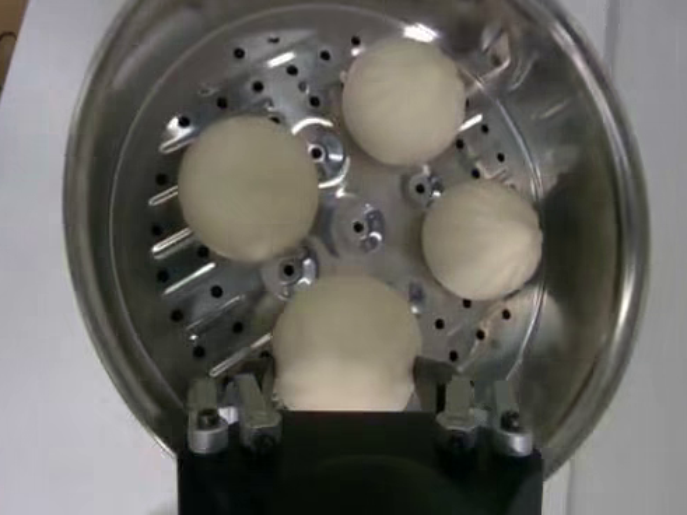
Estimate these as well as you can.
Distance of the point at (x=84, y=451) from the lens?
~351 millimetres
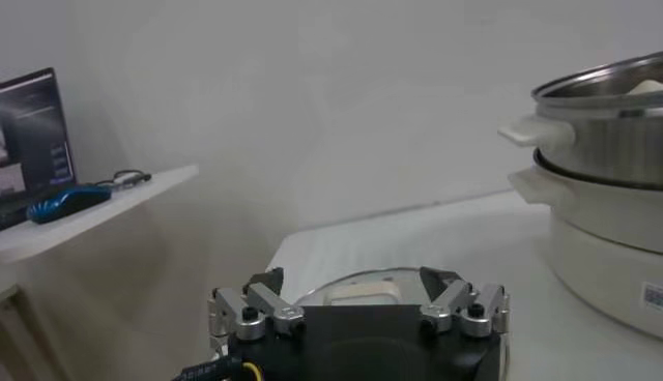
Distance of the point at (x=153, y=85) from the lens?
~724 millimetres
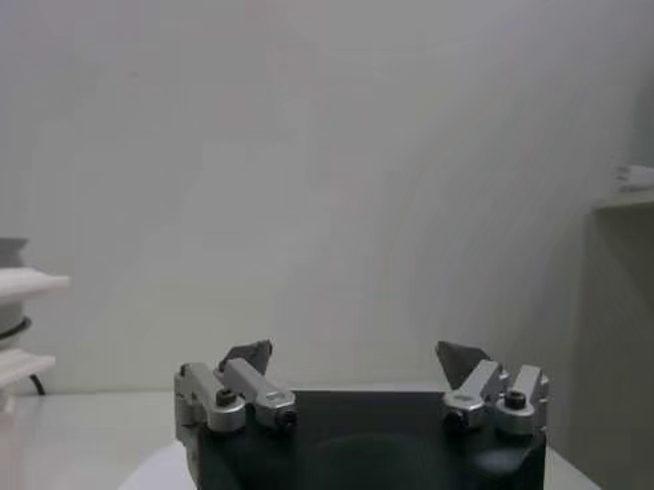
Distance of the point at (x=601, y=119) from the lens?
~731 millimetres
